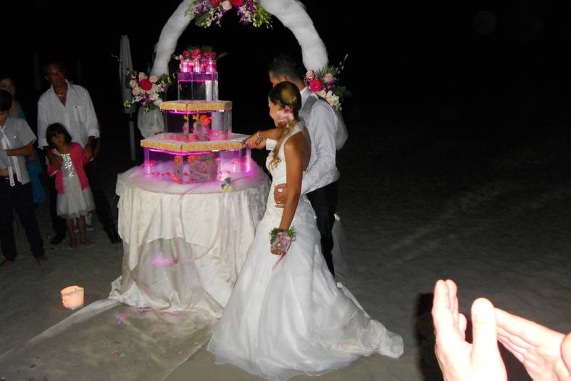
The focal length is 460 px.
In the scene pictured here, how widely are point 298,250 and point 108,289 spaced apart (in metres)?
2.68

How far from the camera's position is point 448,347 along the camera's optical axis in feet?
3.39

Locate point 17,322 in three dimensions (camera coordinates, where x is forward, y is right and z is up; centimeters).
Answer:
(453, -269, -133)

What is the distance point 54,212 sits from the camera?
6.37 meters

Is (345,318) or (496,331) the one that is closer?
(496,331)

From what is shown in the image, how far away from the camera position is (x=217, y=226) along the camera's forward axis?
454 cm

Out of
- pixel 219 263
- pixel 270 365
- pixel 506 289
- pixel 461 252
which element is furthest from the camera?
pixel 461 252

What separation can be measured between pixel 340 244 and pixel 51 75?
14.2 ft

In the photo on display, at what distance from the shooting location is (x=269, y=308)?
3.80 metres

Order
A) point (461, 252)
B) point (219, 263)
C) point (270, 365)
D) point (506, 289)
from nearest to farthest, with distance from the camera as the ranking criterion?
1. point (270, 365)
2. point (219, 263)
3. point (506, 289)
4. point (461, 252)

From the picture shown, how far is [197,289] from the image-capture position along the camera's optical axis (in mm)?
4865

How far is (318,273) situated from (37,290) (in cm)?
339

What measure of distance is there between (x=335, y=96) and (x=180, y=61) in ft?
5.77

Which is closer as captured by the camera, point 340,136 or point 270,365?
point 270,365

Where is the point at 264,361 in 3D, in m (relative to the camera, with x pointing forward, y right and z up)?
(3.77, -0.18, -1.40)

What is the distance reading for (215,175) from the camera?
16.4 ft

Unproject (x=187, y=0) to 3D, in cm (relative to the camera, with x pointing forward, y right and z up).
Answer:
(511, -111, 213)

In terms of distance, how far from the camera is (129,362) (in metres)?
3.96

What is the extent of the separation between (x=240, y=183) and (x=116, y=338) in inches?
76.2

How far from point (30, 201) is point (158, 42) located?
259cm

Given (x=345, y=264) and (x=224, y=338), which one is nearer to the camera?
(x=224, y=338)

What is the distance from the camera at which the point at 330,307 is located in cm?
401

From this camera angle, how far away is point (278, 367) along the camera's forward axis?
3.76m
